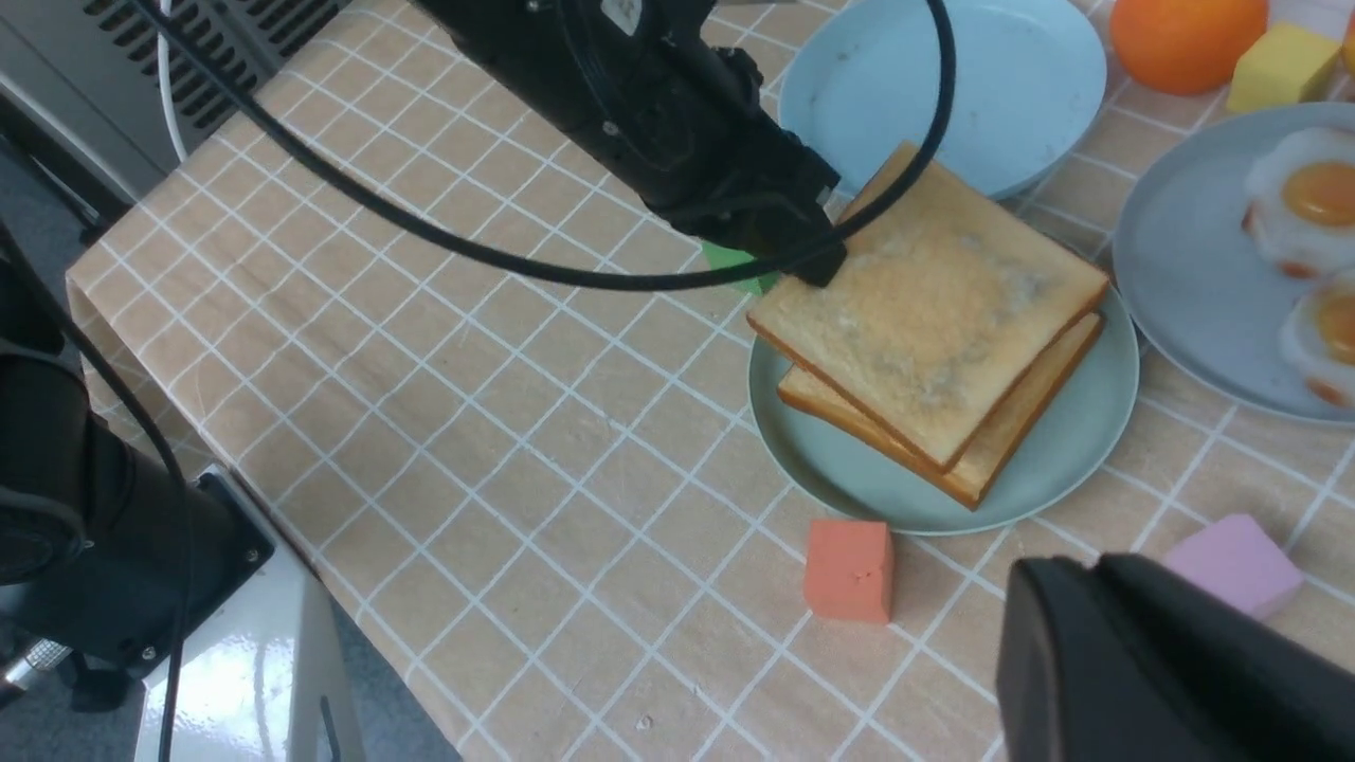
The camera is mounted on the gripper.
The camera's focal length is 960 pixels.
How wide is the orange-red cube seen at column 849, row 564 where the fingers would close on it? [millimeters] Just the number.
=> 38
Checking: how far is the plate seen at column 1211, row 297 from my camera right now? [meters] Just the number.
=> 0.471
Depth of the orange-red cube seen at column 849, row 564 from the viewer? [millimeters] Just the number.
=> 420
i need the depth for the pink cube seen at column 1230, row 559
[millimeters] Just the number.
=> 380
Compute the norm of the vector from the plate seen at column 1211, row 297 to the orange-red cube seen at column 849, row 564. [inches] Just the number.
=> 8.9
